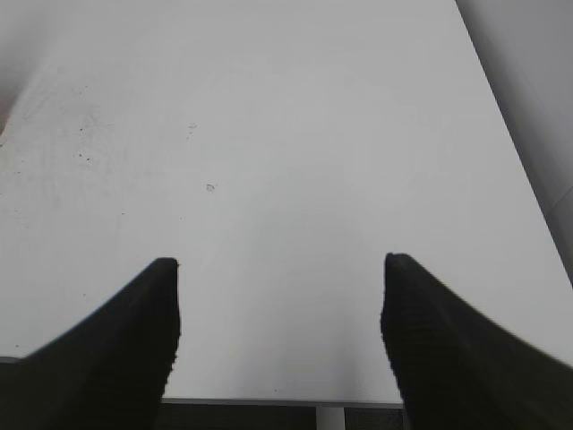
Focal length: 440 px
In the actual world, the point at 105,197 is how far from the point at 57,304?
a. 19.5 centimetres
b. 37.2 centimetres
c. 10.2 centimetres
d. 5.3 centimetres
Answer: c.
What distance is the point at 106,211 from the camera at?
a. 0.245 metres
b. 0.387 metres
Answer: b.
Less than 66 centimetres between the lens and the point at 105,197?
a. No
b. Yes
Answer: b.
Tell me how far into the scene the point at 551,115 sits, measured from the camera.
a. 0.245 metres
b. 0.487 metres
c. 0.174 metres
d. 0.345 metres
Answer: b.
